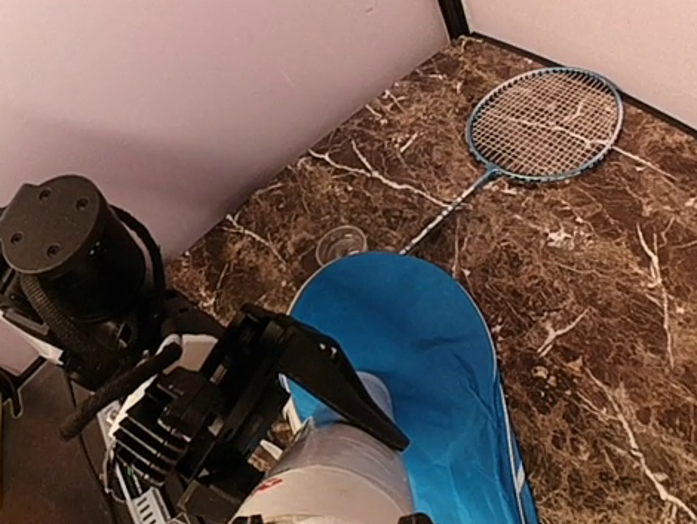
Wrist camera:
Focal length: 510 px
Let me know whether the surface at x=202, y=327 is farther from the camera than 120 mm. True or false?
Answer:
True.
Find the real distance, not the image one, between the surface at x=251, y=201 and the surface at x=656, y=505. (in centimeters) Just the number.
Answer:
65.7
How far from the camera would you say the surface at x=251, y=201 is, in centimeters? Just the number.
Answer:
76.1
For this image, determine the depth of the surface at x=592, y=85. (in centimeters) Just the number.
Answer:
64.3
